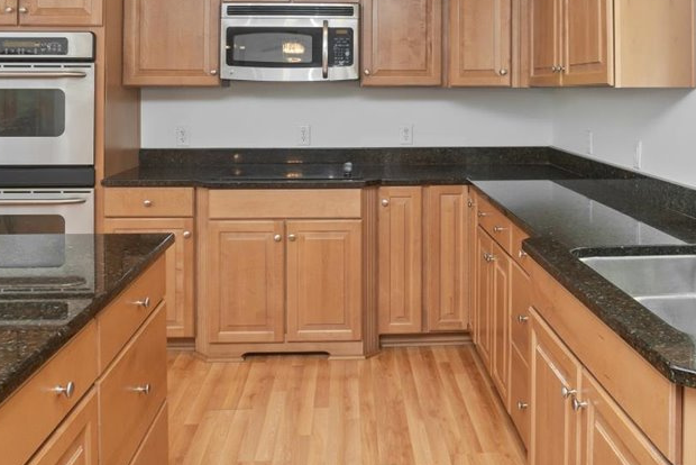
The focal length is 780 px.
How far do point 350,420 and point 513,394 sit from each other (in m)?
0.72

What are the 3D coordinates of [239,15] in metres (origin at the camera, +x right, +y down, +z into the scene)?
(-0.57, -1.15, 4.10)

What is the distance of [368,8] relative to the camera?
413 cm

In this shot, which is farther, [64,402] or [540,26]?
[540,26]

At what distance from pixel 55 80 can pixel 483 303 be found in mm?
2325

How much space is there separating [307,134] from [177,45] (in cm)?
87

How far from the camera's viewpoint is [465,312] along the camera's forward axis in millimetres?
4107

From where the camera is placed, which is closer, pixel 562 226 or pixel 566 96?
pixel 562 226

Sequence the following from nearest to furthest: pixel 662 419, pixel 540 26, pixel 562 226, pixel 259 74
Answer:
1. pixel 662 419
2. pixel 562 226
3. pixel 540 26
4. pixel 259 74

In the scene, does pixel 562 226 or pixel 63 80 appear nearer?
pixel 562 226

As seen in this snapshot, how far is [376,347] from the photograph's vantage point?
410 cm

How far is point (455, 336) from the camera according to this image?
4205mm

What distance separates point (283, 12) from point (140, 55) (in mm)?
790

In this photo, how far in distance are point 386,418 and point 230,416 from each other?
2.12 ft

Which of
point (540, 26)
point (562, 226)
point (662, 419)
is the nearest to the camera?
point (662, 419)

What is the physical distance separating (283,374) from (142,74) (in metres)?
1.75

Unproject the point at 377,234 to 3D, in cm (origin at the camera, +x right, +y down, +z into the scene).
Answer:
(16, 0, 405)

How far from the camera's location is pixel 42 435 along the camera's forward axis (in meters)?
1.40

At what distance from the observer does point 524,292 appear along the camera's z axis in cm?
264

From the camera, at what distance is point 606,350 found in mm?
1563

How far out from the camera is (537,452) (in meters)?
2.22

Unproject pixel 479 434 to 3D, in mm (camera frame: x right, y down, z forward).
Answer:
(517, 780, 3059)

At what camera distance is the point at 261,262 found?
397cm
